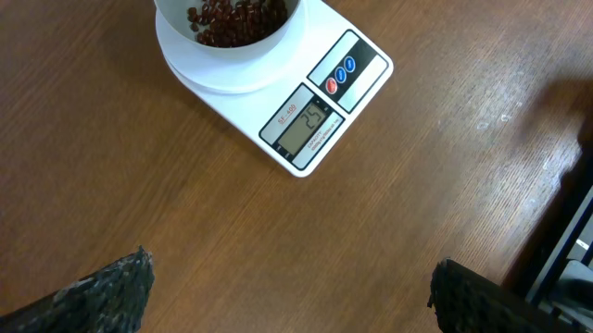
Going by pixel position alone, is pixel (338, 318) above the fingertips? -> No.
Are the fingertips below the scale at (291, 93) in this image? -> Yes.
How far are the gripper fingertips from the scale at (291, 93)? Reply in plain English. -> Distance from the claw tips to the scale is estimated at 22.1 cm.
